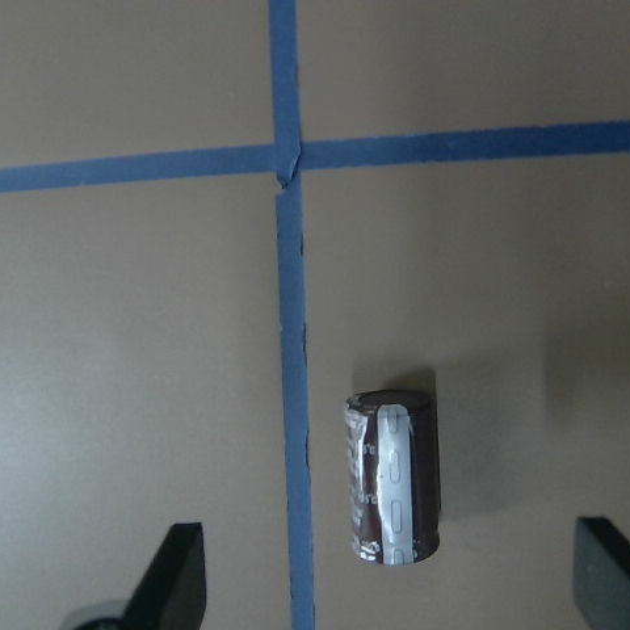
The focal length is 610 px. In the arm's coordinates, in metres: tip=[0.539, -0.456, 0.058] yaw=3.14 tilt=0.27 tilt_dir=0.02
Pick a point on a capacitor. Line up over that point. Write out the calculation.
Capacitor: pixel (395, 479)
Spot straight below the gripper: (404, 488)
Offset right in the picture ≈ -0.003 m
Offset up in the picture ≈ 0.002 m
Picture right, in the arm's axes = (cos(yaw), sin(yaw)) = (cos(3.14), sin(3.14)) = (-1.000, 0.002)
Picture up, in the arm's axes = (-sin(yaw), cos(yaw)) = (-0.002, -1.000)
Move = offset right × picture right + offset up × picture up = -0.003 × (-1.000, 0.002) + 0.002 × (-0.002, -1.000) = (0.003, -0.002) m
Goal = tip + move = (0.539, -0.456) + (0.003, -0.002) = (0.542, -0.458) m
Length of the move = √(0.003² + (-0.002)²) = 0.004 m
Already lined up (within 0.02 m)? 0.004 < 0.02, so yes
